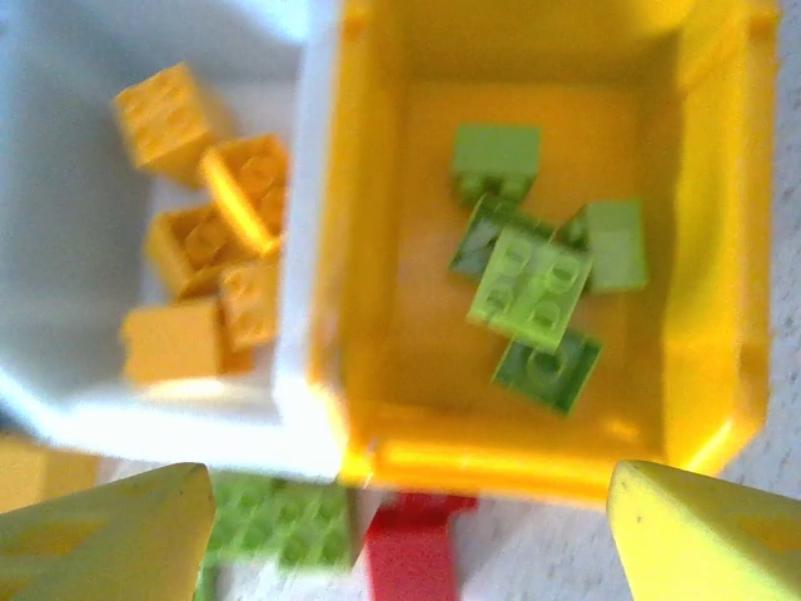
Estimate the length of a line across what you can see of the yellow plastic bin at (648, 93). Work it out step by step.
Actual span ~ 12.1 cm
Edge pixels: (319, 241), (767, 254)
Span in pixels = sqrt((767 - 319)**2 + (254 - 241)**2) = 448 px
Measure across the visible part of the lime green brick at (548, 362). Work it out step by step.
Actual span ~ 3.1 cm
Edge pixels: (509, 344), (586, 380)
Span in pixels = sqrt((586 - 509)**2 + (380 - 344)**2) = 85 px
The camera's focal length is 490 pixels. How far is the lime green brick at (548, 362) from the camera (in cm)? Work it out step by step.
Depth = focal length * actual span / span in pixels = 490 * 3.1 / 85 = 17.9 cm
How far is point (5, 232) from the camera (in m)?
0.156
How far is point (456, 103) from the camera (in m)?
0.214
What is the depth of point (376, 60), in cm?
15.2
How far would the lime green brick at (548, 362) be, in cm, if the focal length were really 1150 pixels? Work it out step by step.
Depth = focal length * actual span / span in pixels = 1150 * 3.1 / 85 = 41.9 cm
